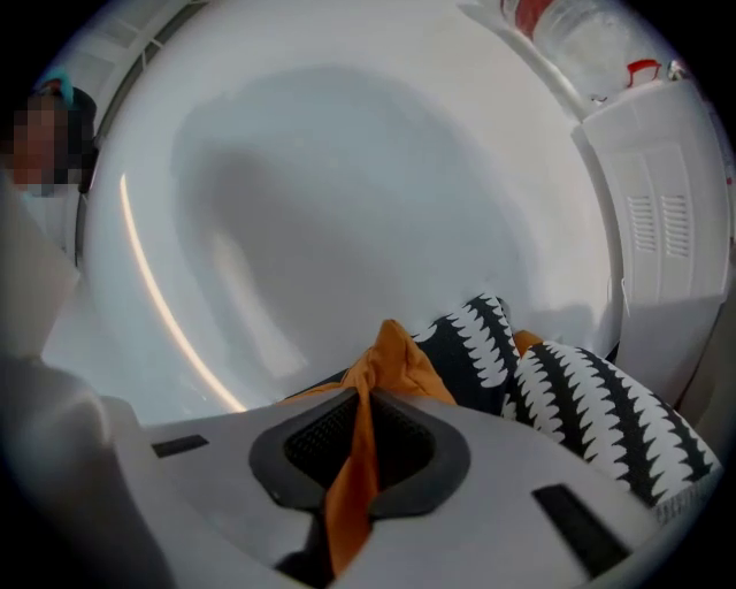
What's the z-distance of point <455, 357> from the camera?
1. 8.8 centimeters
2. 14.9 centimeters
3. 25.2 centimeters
3
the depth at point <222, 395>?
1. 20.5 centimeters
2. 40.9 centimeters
2
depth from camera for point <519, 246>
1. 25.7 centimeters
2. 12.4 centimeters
1
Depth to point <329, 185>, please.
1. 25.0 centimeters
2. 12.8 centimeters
1
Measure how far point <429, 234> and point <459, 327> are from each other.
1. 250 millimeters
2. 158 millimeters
2
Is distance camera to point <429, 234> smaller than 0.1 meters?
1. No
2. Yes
1
